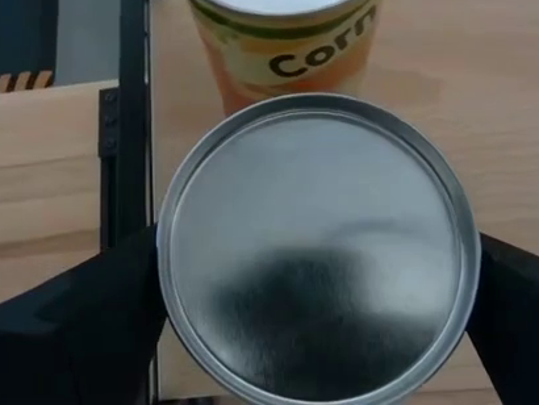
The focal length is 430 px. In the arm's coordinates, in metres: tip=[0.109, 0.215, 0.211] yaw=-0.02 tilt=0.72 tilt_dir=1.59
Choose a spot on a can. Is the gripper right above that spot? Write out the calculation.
Can: at (317, 247)
Going straight down, the gripper lands at: (316, 246)
Offset right in the picture ≈ -0.002 m
Offset up in the picture ≈ -0.005 m
Picture right, in the arm's axes = (cos(yaw), sin(yaw)) = (cos(-0.02), sin(-0.02)) = (1.000, -0.020)
Picture up, in the arm's axes = (-sin(yaw), cos(yaw)) = (0.020, 1.000)
Move = offset right × picture right + offset up × picture up = -0.002 × (1.000, -0.020) + (-0.005) × (0.020, 1.000) = (-0.002, -0.005) m
Target = tip + move = (0.109, 0.215) + (-0.002, -0.005) = (0.107, 0.210) m
Distance to move = √((-0.002)² + (-0.005)²) = 0.005 m
Lined up (within 0.02 m)? 0.005 < 0.02, so yes
